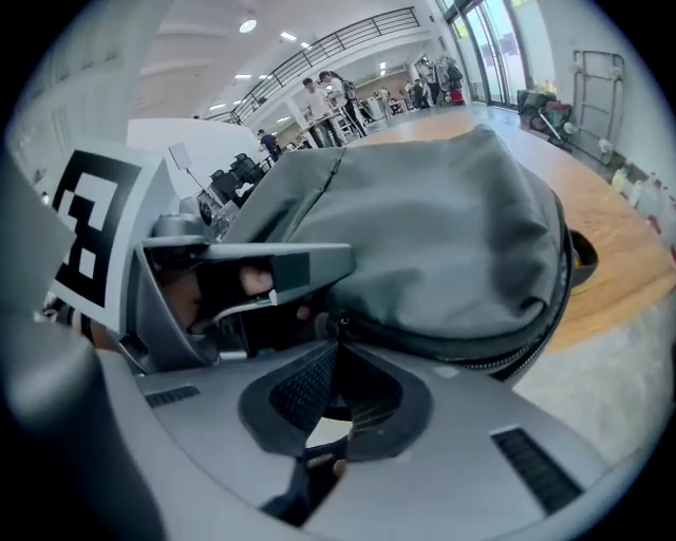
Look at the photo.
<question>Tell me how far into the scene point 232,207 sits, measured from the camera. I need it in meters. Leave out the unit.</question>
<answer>1.41</answer>
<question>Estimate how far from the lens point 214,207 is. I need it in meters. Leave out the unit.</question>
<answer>2.30</answer>
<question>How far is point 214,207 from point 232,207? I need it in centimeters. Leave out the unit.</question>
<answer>149</answer>
